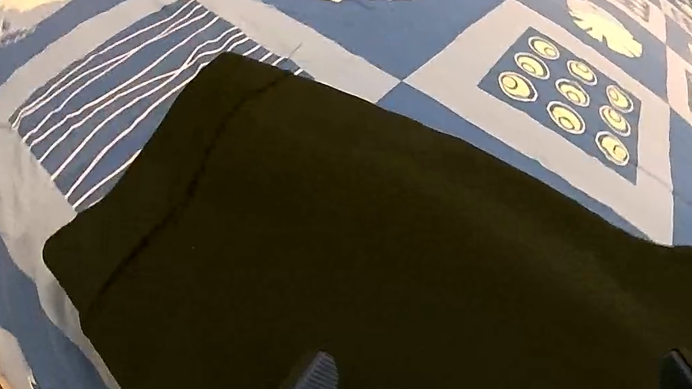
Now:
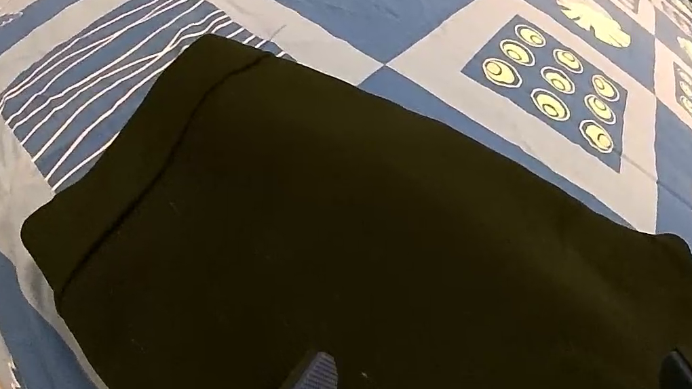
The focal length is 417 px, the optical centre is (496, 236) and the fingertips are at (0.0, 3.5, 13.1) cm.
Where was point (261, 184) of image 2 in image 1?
[284, 205]
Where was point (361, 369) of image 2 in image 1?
[387, 385]
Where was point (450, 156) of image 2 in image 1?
[470, 174]
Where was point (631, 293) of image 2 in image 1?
[649, 306]
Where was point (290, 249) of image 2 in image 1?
[314, 270]
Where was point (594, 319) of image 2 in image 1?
[614, 334]
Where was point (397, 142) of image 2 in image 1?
[418, 161]
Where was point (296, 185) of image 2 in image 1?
[319, 206]
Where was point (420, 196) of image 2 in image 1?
[442, 215]
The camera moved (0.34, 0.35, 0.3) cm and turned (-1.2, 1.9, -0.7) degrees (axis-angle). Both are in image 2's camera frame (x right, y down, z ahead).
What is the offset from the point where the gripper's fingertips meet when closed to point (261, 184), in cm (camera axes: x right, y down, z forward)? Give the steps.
Match in image 1: (284, 205)
Lens distortion: too large to triangulate
Estimated depth ≈ 14.8 cm
Right of the camera ≈ -9.5 cm
Down from the camera ≈ -2.1 cm
Offset = (right, down, depth) − fingertips = (-9.5, -2.1, 14.8) − (0.0, 3.5, 13.1) = (-9.5, -5.6, 1.7) cm
Between the fingers? no
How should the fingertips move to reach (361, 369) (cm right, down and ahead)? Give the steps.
Match in image 1: (387, 385)
Lens distortion: too large to triangulate
Estimated depth ≈ 13.8 cm
Right of the camera ≈ -4.8 cm
Down from the camera ≈ 4.8 cm
Offset = (right, down, depth) − fingertips = (-4.8, 4.8, 13.8) − (0.0, 3.5, 13.1) = (-4.8, 1.3, 0.7) cm
Between the fingers? maybe
